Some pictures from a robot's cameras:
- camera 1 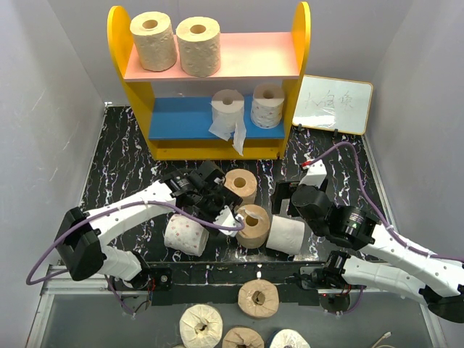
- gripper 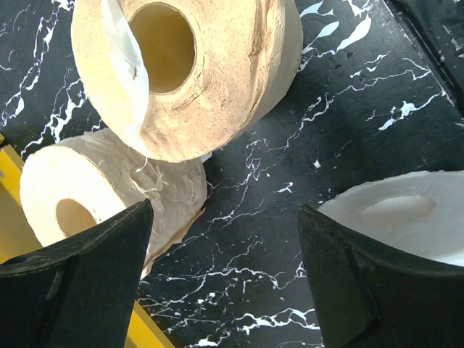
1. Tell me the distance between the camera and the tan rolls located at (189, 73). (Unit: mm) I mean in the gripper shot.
144
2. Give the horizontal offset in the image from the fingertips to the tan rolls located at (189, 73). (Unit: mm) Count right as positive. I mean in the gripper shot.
-17
